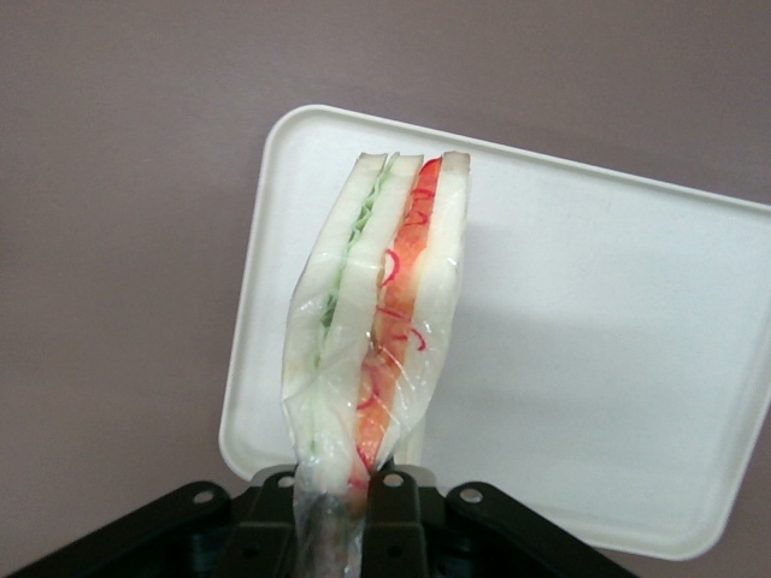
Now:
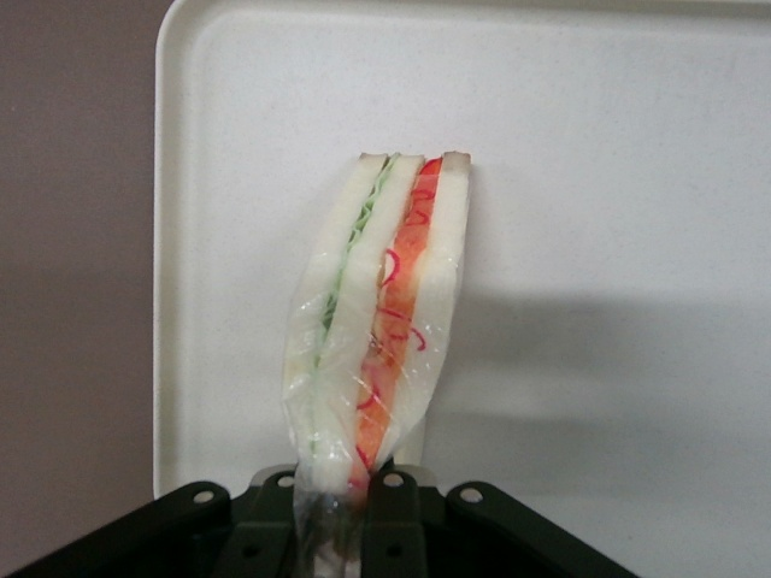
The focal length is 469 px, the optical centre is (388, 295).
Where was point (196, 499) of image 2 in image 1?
on the gripper
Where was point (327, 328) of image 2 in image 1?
moved
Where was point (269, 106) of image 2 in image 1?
[334, 186]
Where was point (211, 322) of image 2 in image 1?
[274, 322]
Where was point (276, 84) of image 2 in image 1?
[340, 173]
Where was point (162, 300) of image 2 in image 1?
[243, 305]
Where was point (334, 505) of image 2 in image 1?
moved
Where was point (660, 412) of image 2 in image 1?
[555, 402]
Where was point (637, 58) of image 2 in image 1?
[562, 192]
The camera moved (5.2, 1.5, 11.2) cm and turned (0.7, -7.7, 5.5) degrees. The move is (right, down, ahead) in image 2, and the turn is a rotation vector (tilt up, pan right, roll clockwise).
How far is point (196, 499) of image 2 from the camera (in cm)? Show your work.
Match in image 1: it moves with the camera, so can't triangulate
Depth by eye ≈ 10.7 cm
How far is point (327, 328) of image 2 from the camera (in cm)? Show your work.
Match in image 1: it moved, so can't triangulate
Depth by eye ≈ 14.2 cm
